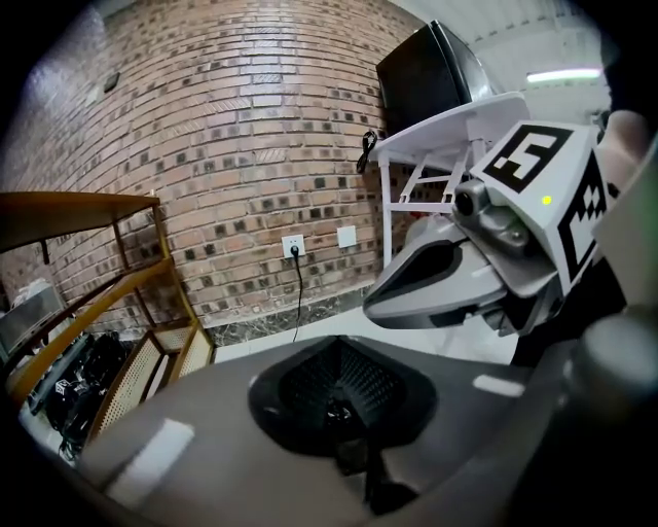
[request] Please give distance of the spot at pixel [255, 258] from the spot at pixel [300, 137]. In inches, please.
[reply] About 20.0 in
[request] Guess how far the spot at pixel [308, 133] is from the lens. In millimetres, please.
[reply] About 508 mm
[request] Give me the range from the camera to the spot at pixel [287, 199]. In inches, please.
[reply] About 22.0 in
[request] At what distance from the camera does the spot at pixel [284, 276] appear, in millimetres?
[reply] About 637 mm
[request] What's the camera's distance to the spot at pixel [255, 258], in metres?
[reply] About 0.574 m
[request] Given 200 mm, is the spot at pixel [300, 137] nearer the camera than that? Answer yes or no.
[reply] No
